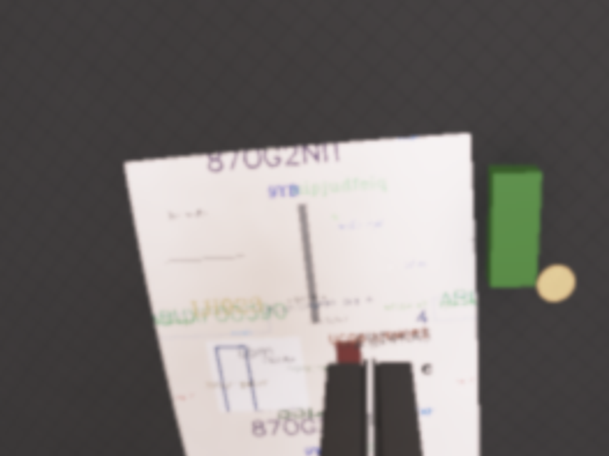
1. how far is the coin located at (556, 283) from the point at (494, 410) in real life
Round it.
10 cm.
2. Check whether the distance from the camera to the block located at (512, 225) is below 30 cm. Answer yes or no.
No.
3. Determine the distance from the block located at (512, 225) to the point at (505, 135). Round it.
5 cm.
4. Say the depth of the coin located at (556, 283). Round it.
46 cm.
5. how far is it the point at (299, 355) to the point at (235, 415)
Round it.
7 cm.
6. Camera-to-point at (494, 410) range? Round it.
49 cm.
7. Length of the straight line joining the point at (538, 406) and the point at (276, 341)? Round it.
19 cm.
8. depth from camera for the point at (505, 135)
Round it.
43 cm.
